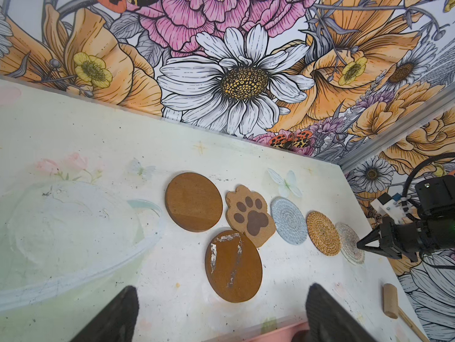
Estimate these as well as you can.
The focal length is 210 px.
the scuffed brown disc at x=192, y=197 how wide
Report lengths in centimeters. 10.8 centimetres
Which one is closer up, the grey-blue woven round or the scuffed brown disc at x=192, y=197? the scuffed brown disc
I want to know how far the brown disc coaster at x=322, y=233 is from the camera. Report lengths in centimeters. 52.6 centimetres
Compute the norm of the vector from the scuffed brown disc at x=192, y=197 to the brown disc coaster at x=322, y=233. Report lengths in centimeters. 35.2 centimetres
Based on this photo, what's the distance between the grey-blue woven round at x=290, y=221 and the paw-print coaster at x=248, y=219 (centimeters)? 11.9 centimetres
